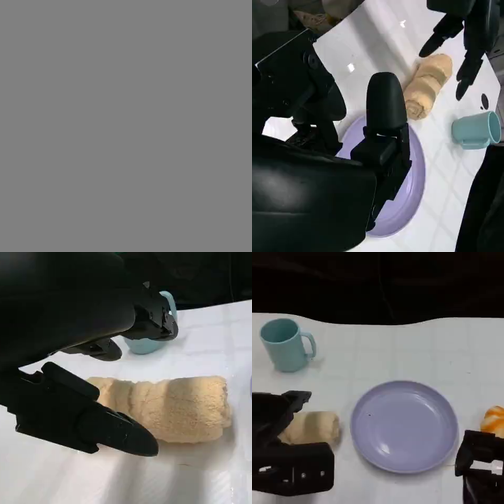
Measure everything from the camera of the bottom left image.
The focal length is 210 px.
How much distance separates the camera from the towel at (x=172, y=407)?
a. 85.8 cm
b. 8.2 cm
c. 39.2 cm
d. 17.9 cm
d. 17.9 cm
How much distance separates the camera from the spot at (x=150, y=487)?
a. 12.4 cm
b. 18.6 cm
b. 18.6 cm
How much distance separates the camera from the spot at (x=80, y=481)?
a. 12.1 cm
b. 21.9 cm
b. 21.9 cm
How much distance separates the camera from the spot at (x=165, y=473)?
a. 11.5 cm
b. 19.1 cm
b. 19.1 cm
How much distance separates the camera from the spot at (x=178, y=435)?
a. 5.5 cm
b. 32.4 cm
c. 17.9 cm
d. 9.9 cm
c. 17.9 cm
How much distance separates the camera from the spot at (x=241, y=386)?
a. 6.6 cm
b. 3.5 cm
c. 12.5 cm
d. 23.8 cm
d. 23.8 cm
